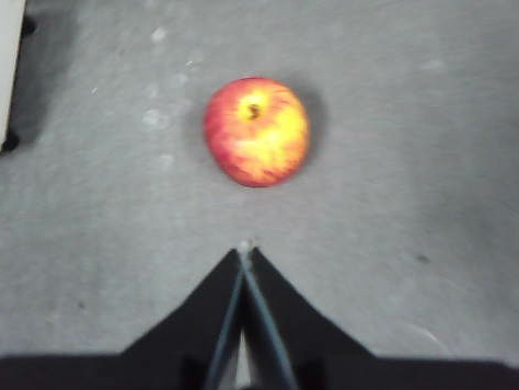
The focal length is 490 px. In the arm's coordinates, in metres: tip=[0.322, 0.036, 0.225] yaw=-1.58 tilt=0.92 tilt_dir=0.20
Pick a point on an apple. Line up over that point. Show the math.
Apple: pixel (255, 119)
Where the gripper would land: (329, 369)
Error right in the picture ≈ -0.032 m
Error up in the picture ≈ 0.151 m
Picture right, in the arm's axes = (cos(yaw), sin(yaw)) = (cos(-1.58), sin(-1.58)) = (-0.009, -1.000)
Picture up, in the arm's axes = (-sin(yaw), cos(yaw)) = (1.000, -0.009)
Move = error right · picture right + error up · picture up = -0.032 · (-0.009, -1.000) + 0.151 · (1.000, -0.009) = (0.151, 0.031) m
Target = tip + move = (0.322, 0.036) + (0.151, 0.031) = (0.473, 0.067) m
Length of the move = √(0.151² + 0.031²) = 0.154 m
Lined up already (within 0.02 m)? 0.154 ≥ 0.02, so no
